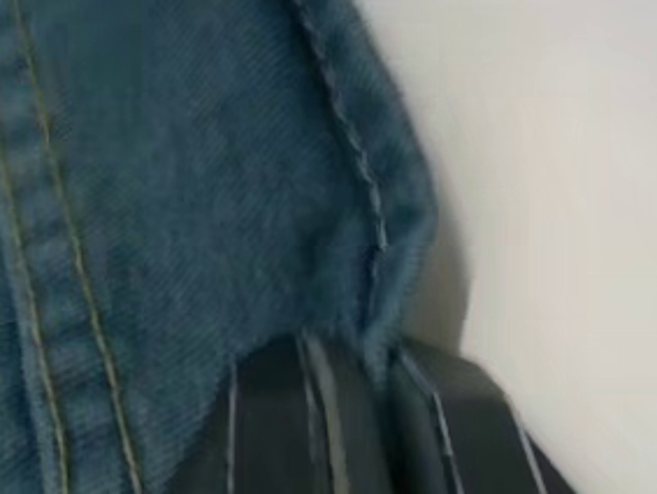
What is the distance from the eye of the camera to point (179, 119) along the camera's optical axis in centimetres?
11.6

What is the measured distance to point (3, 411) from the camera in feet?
0.316

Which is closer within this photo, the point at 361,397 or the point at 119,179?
the point at 361,397

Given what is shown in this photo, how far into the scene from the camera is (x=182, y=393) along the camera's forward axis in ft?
0.312

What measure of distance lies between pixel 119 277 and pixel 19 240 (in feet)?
0.049

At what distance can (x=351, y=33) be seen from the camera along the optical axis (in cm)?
11.2

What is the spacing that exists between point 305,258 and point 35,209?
0.036 metres

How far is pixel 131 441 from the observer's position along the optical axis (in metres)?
0.092

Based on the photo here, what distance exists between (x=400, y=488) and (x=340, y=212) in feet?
0.135

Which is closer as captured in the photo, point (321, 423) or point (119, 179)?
point (321, 423)

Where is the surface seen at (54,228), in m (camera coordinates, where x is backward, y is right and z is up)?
(-0.110, -0.033, 0.002)

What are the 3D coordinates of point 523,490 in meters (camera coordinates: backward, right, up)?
(-0.065, 0.014, -0.018)

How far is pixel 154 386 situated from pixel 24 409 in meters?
0.015

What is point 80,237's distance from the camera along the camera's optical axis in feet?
0.357

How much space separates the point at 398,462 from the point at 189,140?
0.185 ft

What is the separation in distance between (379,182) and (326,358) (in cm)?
3.1

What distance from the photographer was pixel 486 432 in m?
0.069

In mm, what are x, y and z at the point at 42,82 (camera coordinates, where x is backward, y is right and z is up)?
(-124, -39, 22)

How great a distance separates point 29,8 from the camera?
0.132 meters

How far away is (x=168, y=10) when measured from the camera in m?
0.125
